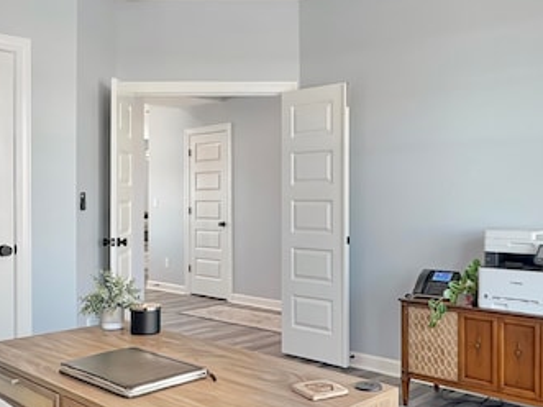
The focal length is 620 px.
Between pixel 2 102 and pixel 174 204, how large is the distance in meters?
5.10

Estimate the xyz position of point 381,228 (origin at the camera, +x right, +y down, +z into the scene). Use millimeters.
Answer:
(802, 192, 4499)

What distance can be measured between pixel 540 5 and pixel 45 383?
3.48 metres

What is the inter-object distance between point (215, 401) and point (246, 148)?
6211 millimetres

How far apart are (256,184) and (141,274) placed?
178cm

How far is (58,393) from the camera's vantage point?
4.96ft

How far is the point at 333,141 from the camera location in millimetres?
4510

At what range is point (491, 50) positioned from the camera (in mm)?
3942

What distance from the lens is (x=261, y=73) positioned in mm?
4971

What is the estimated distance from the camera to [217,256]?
7.86m

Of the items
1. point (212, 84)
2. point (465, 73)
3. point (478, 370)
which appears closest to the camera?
point (478, 370)

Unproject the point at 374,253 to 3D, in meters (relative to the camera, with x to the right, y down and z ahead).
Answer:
(0.76, 0.38, 4.54)

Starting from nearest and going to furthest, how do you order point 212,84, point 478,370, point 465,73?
point 478,370
point 465,73
point 212,84

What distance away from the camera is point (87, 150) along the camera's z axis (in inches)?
164

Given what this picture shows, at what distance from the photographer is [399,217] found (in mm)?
4400

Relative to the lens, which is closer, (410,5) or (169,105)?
(410,5)

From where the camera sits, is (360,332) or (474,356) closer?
(474,356)

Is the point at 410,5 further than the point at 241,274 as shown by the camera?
No

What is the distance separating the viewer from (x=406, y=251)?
4355mm

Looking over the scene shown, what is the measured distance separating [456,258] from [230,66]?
7.52ft

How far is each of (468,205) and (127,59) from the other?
280cm

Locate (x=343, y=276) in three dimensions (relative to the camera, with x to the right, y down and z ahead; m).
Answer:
(0.52, 0.53, 4.45)

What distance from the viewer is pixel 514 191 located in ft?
12.5
